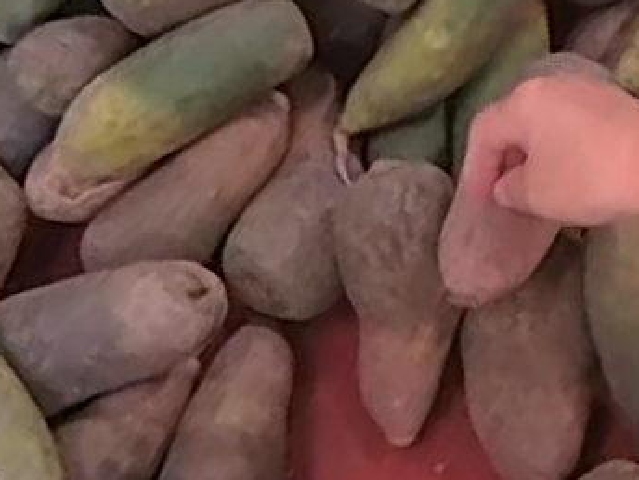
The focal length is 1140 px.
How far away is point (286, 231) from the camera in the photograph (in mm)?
694

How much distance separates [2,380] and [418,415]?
23.8cm

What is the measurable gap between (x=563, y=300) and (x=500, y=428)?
3.38 inches

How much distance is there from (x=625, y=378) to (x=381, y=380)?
0.472 feet

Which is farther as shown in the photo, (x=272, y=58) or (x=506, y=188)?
(x=272, y=58)

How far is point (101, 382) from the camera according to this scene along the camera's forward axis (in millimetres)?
668

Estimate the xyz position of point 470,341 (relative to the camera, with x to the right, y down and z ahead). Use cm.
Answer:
(9.0, 6.0, 67.2)

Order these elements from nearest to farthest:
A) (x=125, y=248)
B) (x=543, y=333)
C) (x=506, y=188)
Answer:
(x=506, y=188) < (x=543, y=333) < (x=125, y=248)

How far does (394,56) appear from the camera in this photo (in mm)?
704

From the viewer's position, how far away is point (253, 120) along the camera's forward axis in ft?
2.333

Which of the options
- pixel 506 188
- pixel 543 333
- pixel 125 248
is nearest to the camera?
pixel 506 188

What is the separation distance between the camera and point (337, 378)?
725 millimetres

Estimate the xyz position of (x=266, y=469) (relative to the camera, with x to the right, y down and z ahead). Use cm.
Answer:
(-3.0, 13.3, 66.4)

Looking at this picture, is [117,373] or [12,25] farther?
[12,25]

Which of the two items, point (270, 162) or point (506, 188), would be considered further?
point (270, 162)

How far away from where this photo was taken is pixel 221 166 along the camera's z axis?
2.345 feet

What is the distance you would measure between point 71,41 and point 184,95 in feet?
0.282

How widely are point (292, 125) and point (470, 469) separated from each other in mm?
247

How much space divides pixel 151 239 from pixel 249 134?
0.289 feet

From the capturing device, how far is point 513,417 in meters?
0.652

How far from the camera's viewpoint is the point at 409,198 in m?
0.637

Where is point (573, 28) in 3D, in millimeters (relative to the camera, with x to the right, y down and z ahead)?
(173, -144, 761)

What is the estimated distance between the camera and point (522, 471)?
26.14 inches
